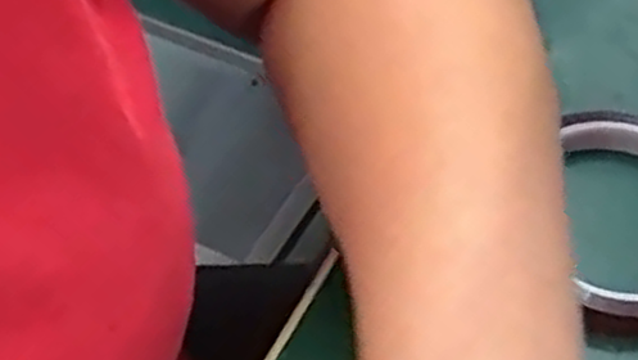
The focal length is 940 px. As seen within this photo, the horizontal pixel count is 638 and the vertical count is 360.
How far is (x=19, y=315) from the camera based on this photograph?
0.636ft

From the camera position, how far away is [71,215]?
0.203 m

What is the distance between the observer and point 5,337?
0.631 feet

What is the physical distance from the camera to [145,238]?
0.729 feet

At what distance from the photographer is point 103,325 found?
211 millimetres

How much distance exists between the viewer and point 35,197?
0.196m

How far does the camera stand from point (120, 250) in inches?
8.44

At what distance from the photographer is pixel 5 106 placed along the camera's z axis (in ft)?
0.620
